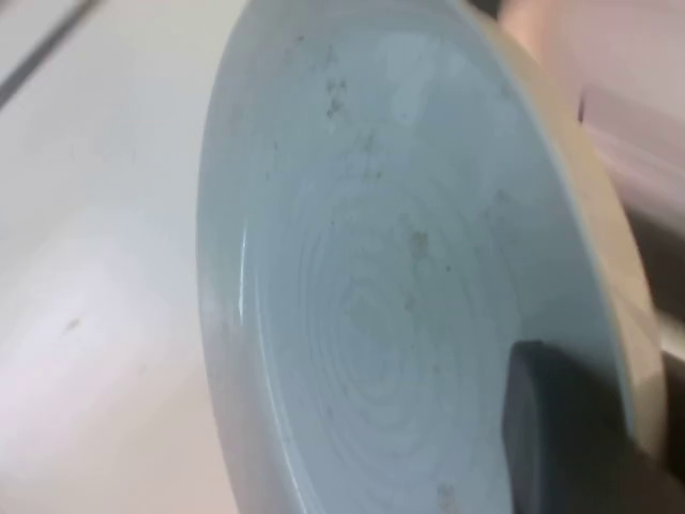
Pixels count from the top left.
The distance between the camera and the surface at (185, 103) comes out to 56.8 centimeters.
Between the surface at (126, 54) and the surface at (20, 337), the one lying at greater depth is the surface at (126, 54).
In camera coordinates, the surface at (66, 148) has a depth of 59.1 centimeters.
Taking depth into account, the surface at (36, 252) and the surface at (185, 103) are 18.0 centimeters apart.
